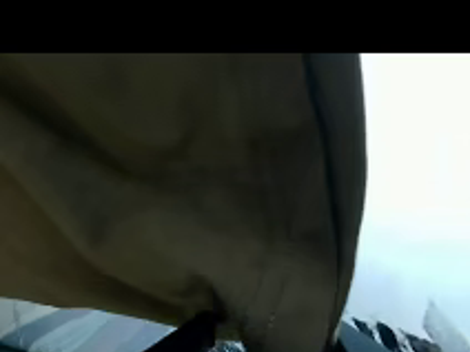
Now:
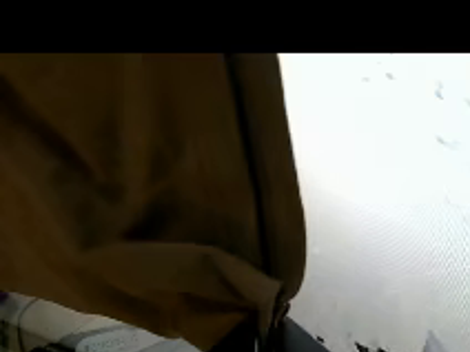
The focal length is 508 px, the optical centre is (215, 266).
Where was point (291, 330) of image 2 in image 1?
on the gripper
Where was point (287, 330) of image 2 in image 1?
on the gripper
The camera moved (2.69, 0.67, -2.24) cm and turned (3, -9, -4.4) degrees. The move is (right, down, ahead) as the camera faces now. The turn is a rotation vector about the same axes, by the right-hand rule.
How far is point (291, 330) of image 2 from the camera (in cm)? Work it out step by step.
In image 1: it moves with the camera, so can't triangulate
Depth ≈ 14.7 cm
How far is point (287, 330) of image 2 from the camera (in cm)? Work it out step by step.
In image 1: it moves with the camera, so can't triangulate
Depth ≈ 14.7 cm
